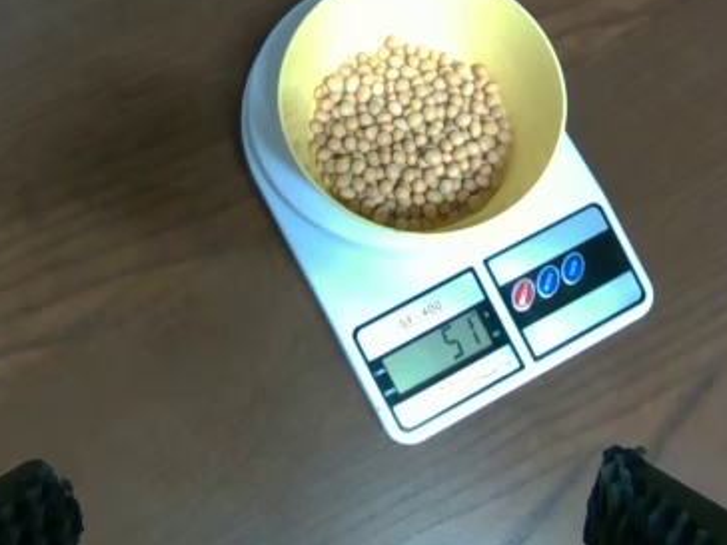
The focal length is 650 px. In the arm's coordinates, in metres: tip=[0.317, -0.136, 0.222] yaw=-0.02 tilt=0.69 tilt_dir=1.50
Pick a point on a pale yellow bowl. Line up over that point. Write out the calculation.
Pale yellow bowl: pixel (424, 4)
Spot straight below the gripper: (311, 444)
Offset right in the picture ≈ 0.046 m
Offset up in the picture ≈ 0.194 m
Picture right, in the arm's axes = (cos(yaw), sin(yaw)) = (cos(-0.02), sin(-0.02)) = (1.000, -0.020)
Picture up, in the arm's axes = (-sin(yaw), cos(yaw)) = (0.020, 1.000)
Move = offset right × picture right + offset up × picture up = 0.046 × (1.000, -0.020) + 0.194 × (0.020, 1.000) = (0.050, 0.193) m
New position = tip + move = (0.317, -0.136) + (0.050, 0.193) = (0.367, 0.057) m
Length of the move = √(0.050² + 0.193²) = 0.199 m
Lined up already (within 0.02 m)? 0.199 ≥ 0.02, so no
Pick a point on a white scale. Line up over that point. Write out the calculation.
White scale: pixel (456, 320)
Spot straight below the gripper: (311, 444)
Offset right in the picture ≈ 0.069 m
Offset up in the picture ≈ 0.059 m
Picture right, in the arm's axes = (cos(yaw), sin(yaw)) = (cos(-0.02), sin(-0.02)) = (1.000, -0.020)
Picture up, in the arm's axes = (-sin(yaw), cos(yaw)) = (0.020, 1.000)
Move = offset right × picture right + offset up × picture up = 0.069 × (1.000, -0.020) + 0.059 × (0.020, 1.000) = (0.070, 0.058) m
New position = tip + move = (0.317, -0.136) + (0.070, 0.058) = (0.387, -0.078) m
Length of the move = √(0.070² + 0.058²) = 0.091 m
Lined up already (within 0.02 m)? 0.091 ≥ 0.02, so no
